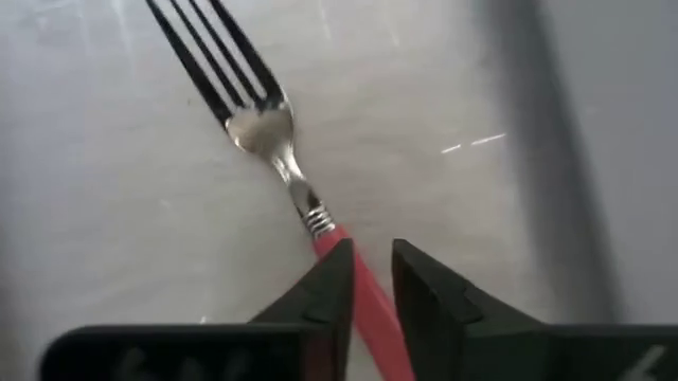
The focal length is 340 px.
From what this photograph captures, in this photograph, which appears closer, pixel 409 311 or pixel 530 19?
pixel 409 311

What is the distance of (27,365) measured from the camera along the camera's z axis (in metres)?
0.161

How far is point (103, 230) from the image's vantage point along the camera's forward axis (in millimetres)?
173

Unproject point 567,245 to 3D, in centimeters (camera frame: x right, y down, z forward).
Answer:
(11.2, 2.5, 16.9)

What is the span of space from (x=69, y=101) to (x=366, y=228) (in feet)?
0.570

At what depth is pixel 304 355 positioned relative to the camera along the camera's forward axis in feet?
0.118

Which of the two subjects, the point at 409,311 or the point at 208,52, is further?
the point at 208,52

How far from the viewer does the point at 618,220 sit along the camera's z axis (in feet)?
0.567

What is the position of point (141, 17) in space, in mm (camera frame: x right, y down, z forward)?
(-113, -100, 192)

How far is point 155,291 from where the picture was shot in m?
0.169

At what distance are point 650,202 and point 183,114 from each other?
0.248 metres

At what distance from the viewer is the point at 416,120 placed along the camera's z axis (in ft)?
0.570

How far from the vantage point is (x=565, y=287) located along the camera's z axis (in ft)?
0.548

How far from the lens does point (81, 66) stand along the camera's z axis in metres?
0.187

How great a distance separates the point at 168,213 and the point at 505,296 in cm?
17.2

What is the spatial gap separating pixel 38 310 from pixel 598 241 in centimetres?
27.9

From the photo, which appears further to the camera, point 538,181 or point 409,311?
point 538,181

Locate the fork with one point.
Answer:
(260, 116)
